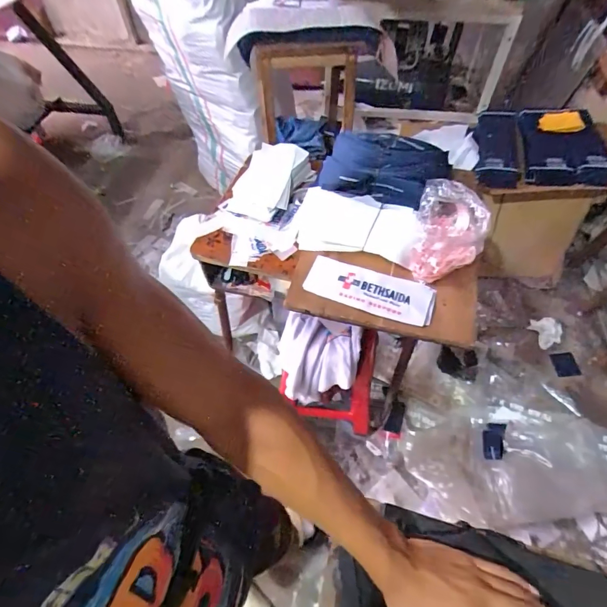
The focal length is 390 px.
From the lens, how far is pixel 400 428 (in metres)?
1.333

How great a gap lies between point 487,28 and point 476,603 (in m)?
2.322

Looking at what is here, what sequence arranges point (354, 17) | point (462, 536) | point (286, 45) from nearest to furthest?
point (462, 536)
point (286, 45)
point (354, 17)

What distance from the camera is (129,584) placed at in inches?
12.17

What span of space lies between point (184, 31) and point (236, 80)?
255mm

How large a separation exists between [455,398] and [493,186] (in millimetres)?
750

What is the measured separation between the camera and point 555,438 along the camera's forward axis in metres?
1.260

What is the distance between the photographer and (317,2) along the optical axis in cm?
110.4

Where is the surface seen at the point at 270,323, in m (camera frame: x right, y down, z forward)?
(-0.136, 0.082, 1.613)

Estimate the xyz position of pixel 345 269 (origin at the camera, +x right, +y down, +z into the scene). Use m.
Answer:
(0.093, -0.076, 0.868)

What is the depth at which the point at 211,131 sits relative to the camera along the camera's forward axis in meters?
1.820

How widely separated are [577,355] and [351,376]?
941mm

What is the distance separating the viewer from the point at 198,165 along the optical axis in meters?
2.212

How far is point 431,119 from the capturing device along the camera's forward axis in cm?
223.8

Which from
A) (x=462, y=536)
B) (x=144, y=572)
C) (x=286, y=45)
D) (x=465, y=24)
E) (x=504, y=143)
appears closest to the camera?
(x=144, y=572)

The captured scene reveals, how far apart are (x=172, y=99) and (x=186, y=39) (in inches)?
50.69

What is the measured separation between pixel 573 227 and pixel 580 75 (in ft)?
3.406

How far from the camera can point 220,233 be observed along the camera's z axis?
971mm

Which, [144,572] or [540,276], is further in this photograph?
[540,276]

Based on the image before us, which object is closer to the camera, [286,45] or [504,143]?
[286,45]

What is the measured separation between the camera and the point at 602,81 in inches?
64.40

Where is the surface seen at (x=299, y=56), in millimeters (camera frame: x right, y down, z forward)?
(-11, -636, 1007)
